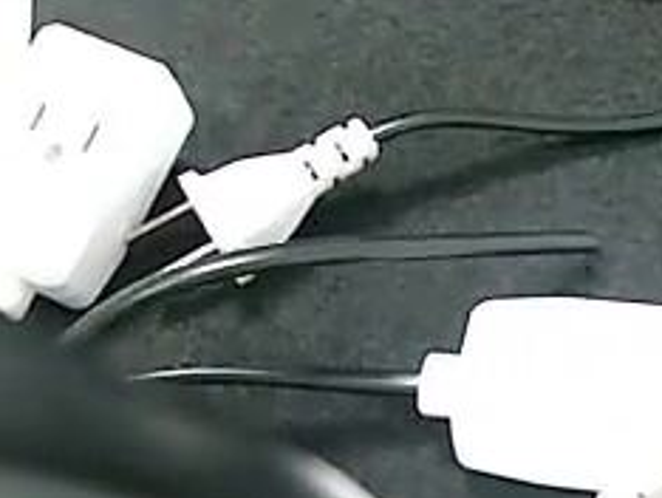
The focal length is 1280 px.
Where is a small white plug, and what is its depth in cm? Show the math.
Position in the image: (253, 205)
Opposite edges: (202, 217), (367, 165)
Apparent size = sqrt((367 - 202)**2 + (217 - 165)**2) = 173 px
True size ~ 3.3 cm
Depth = focal length * true size / apparent size = 1280 * 3.3 / 173 = 24.4 cm
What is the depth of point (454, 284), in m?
0.249
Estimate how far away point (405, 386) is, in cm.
23.0
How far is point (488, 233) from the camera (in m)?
0.255
